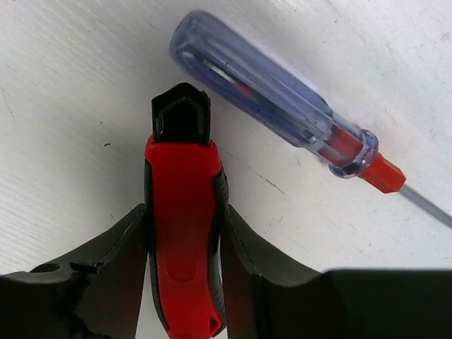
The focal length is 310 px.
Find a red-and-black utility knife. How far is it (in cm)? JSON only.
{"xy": [181, 220], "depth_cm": 12.1}
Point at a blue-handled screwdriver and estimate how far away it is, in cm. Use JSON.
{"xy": [262, 92], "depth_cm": 10.1}
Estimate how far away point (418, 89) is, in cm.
11.5
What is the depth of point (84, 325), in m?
0.061
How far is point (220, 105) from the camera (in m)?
0.119
